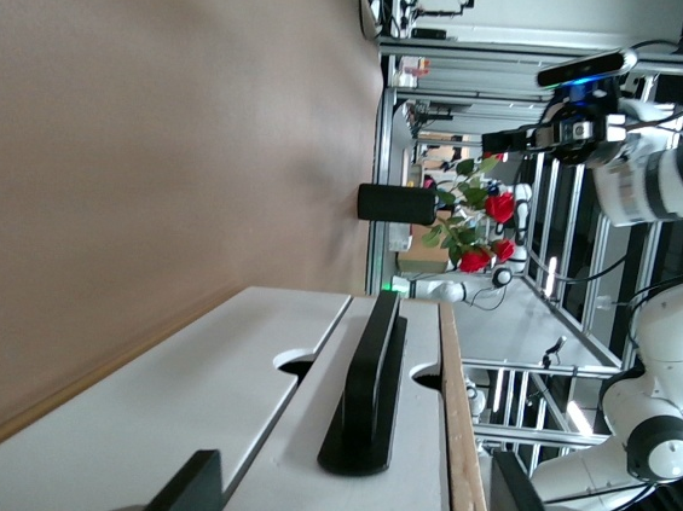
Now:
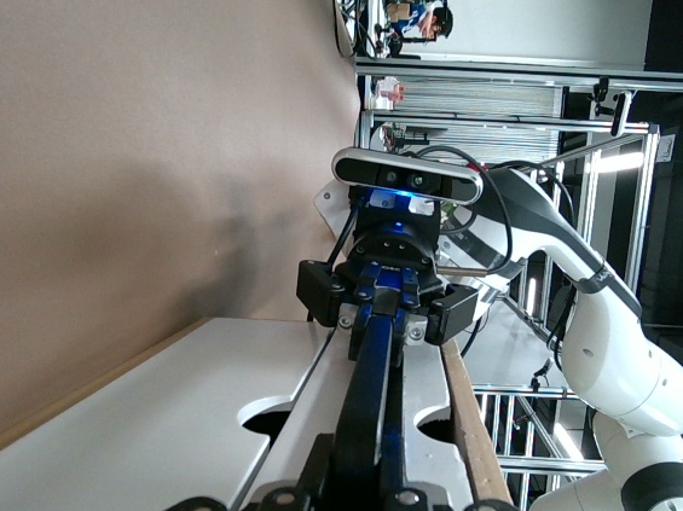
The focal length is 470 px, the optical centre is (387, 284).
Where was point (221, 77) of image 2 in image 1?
[257, 74]
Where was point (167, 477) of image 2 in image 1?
[226, 399]
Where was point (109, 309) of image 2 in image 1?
[170, 276]
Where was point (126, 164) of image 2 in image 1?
[183, 157]
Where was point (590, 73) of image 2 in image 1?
hidden
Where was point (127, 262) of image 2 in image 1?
[183, 238]
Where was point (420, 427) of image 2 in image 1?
[414, 378]
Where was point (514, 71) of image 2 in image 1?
[541, 54]
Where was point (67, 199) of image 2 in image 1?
[143, 188]
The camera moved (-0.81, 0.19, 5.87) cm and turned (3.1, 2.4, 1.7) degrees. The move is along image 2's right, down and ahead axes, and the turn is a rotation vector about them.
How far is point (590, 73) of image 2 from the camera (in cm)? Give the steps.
Match in image 1: hidden, so can't triangulate
Depth ≈ 128.1 cm
